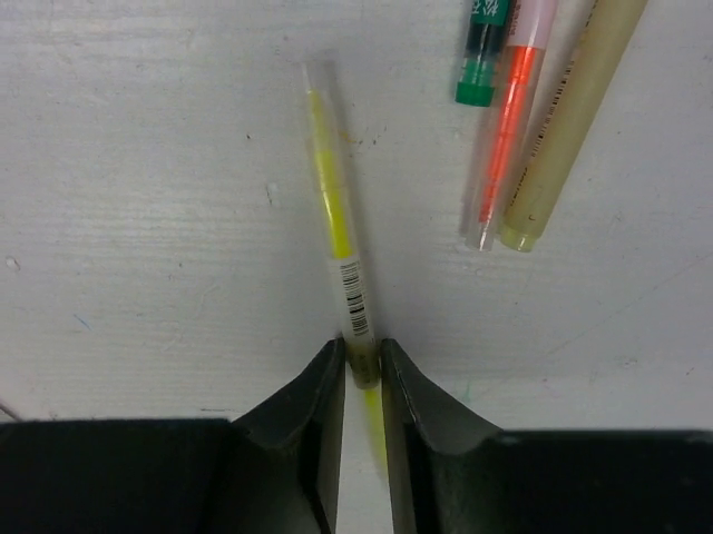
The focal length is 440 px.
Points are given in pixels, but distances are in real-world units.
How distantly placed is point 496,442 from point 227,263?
11.9 cm

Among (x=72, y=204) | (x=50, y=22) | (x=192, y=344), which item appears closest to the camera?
(x=50, y=22)

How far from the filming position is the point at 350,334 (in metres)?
0.14

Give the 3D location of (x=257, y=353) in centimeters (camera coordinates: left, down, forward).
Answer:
(3.7, 2.8, 15.3)

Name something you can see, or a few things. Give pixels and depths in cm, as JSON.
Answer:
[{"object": "counter", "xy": [133, 199], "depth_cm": 12.9}, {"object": "pen", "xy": [334, 223], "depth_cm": 12.7}]

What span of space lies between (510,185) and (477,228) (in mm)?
16

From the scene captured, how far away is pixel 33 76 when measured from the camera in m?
0.12

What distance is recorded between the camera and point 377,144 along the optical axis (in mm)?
122

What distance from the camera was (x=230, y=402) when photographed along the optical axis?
0.16 meters

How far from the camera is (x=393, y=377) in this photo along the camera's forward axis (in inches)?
4.24

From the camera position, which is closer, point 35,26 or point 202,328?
point 35,26

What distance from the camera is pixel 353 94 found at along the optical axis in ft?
0.38

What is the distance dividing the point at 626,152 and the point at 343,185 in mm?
80

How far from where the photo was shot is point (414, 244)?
0.14 meters

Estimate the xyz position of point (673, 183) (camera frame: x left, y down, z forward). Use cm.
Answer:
(-8.9, -2.6, 12.6)

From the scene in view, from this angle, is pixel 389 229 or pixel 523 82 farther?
pixel 389 229

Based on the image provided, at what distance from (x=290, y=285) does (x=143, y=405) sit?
3.08 inches

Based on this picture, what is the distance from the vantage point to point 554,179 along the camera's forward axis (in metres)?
0.12
